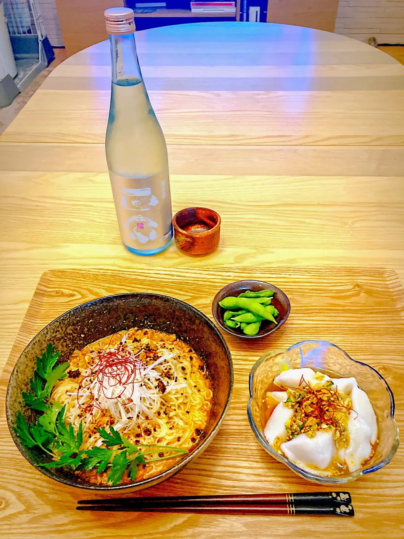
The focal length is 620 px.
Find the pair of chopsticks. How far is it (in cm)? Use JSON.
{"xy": [232, 504], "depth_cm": 50.8}
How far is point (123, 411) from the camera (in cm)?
54.9
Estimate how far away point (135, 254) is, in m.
0.738
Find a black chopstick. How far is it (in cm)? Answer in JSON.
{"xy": [238, 508], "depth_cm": 50.6}
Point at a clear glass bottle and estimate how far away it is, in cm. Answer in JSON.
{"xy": [136, 148], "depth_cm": 66.7}
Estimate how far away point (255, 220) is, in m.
0.782
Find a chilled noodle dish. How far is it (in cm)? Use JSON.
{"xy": [119, 407], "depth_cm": 55.2}
